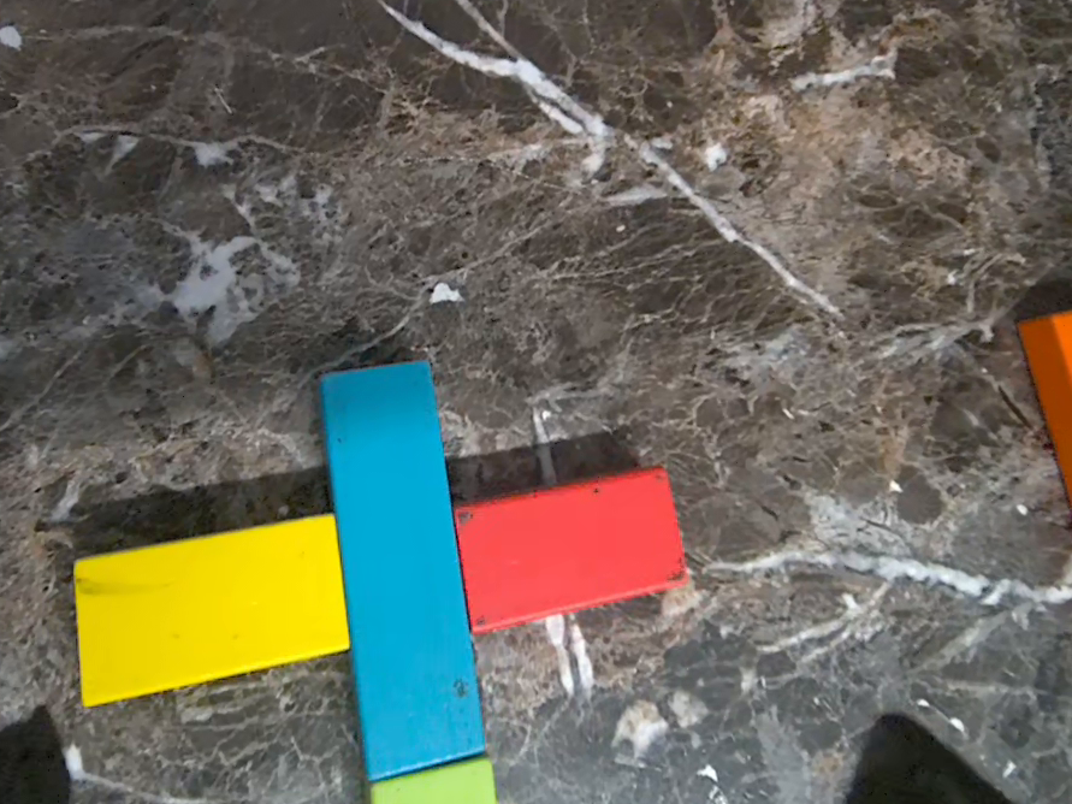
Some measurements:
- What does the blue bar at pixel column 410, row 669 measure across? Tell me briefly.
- 1.1 in, roughly.
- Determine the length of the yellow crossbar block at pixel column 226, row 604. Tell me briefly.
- Looks like 2.3 in.
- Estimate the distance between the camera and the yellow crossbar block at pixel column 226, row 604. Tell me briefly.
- It's 7.4 in away.
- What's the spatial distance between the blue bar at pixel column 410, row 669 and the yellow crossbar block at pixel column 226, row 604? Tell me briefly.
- Best guess: 1.8 in.
